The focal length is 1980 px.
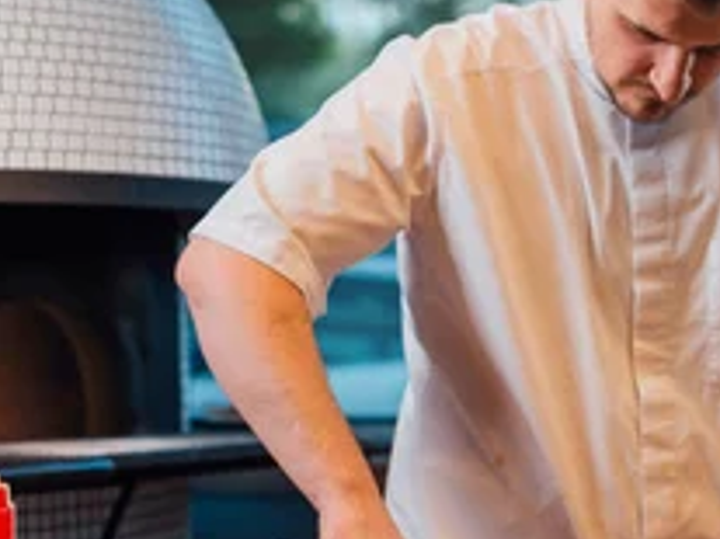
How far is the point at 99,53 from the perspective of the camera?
333cm

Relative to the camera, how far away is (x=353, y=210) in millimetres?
2026

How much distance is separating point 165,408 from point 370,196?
173 cm

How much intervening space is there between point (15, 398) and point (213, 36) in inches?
30.5

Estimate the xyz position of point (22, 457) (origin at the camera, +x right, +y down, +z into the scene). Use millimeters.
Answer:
(-509, 283, 2972)

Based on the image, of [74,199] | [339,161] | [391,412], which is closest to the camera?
[339,161]

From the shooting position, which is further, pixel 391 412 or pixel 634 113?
pixel 391 412

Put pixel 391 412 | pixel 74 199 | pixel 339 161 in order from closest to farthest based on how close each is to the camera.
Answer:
1. pixel 339 161
2. pixel 74 199
3. pixel 391 412

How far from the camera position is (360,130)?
6.79ft

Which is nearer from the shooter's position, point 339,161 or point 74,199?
point 339,161

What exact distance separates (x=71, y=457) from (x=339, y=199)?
1073 millimetres

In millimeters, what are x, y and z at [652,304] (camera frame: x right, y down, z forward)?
(313, 38, 2144)

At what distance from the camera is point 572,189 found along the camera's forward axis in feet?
7.07

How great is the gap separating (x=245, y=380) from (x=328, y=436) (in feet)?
0.36

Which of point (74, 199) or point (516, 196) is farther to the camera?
point (74, 199)

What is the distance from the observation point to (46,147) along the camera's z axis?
3.19 meters

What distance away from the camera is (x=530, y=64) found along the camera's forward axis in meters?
2.16

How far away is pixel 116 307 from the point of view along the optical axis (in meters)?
3.54

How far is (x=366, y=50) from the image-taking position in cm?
456

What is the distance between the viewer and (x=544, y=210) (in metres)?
2.15

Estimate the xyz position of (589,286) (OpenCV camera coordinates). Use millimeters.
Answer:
(246, 19, 2144)

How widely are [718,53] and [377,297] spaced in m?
2.61

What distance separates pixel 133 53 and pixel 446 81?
1351mm
